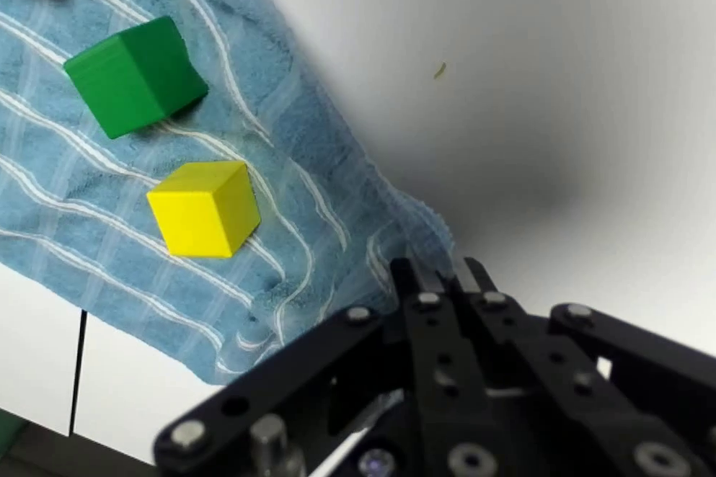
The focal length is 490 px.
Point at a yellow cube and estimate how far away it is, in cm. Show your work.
Position in the image: (203, 204)
Endpoints: (158, 223), (254, 197)
Size in the image = √((254 − 158)² + (223 − 197)²) = 99 px
Physical size ≈ 6.6 cm
Distance from the camera = focal length × physical size / size in the image = 490 × 6.6 / 99 = 32.7 cm
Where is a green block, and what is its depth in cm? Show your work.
Position in the image: (136, 79)
Endpoints: (87, 105), (186, 50)
Size in the image = √((186 − 87)² + (105 − 50)²) = 113 px
Physical size ≈ 6.7 cm
Distance from the camera = focal length × physical size / size in the image = 490 × 6.7 / 113 = 29.1 cm
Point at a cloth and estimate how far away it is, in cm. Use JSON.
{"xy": [8, 173], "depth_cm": 39.0}
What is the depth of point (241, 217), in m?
0.339
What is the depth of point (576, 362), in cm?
9.4
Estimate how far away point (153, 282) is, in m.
0.423
